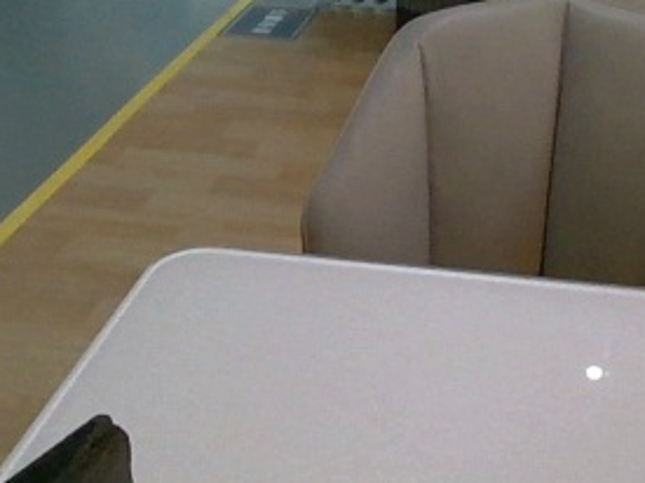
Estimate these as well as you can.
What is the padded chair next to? The padded chair is next to the pale table.
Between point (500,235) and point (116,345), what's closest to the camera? point (116,345)
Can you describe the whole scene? A smooth, pale table with a rounded corner fills the lower part of the view, with a dark gripper tip at the bottom left. A beige-brown padded chair with vertical seams stands behind it. The wood-look floor meets a grey-blue area along a yellow stripe at the upper left.
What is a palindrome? A palindrome is a word or phrase that reads the same forwards and backwards.
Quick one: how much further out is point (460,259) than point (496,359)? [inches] 11 inches
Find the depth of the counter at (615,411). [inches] 25 inches
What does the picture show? It shows the rounded corner of a pale tabletop with a beige-brown padded chair behind it and a wood-look floor beyond.
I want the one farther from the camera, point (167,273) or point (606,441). point (167,273)
